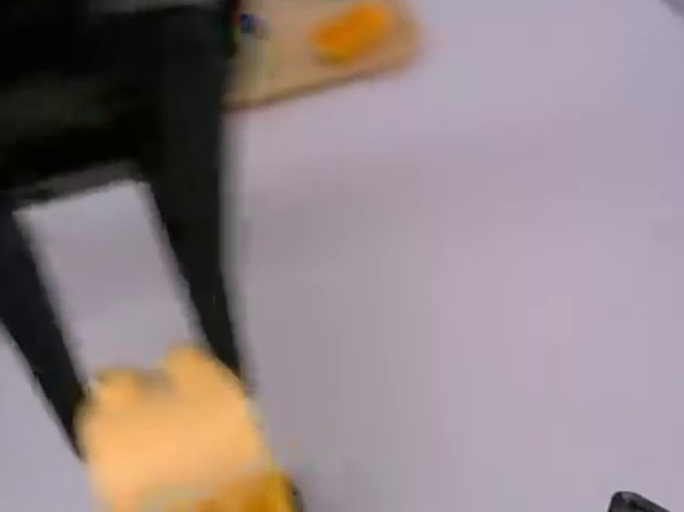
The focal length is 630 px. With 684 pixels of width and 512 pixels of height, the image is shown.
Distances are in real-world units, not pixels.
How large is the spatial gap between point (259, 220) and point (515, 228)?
17.2 centimetres

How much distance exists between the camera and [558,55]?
0.508 m

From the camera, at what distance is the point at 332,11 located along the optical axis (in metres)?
0.557

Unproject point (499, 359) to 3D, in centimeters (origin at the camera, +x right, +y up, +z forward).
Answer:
(9.1, -6.1, 36.8)

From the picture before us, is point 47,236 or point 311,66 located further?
point 311,66

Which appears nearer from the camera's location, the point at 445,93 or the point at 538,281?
the point at 538,281

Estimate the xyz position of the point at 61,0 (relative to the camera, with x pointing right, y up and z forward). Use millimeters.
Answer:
(-59, 53, 130)

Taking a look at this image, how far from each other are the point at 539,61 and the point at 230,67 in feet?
1.370

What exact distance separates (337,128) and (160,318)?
0.644ft

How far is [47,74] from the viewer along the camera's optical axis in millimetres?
130

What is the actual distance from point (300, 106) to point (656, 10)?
29.3cm

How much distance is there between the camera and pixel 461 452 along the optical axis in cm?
33.8

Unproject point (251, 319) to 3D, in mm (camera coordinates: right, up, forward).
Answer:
(-58, -41, 394)

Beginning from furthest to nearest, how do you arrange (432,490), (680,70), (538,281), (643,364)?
(680,70) > (538,281) > (643,364) > (432,490)

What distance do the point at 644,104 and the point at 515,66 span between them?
97mm

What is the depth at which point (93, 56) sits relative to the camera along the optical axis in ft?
0.434

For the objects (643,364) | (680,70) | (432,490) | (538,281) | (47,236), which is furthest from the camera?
(680,70)

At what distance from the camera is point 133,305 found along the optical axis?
1.331 ft

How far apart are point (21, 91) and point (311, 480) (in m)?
0.263

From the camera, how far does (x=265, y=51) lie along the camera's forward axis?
536 mm

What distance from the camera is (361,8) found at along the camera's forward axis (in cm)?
53.2

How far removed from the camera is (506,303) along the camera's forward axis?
388mm

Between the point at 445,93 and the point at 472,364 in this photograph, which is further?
the point at 445,93
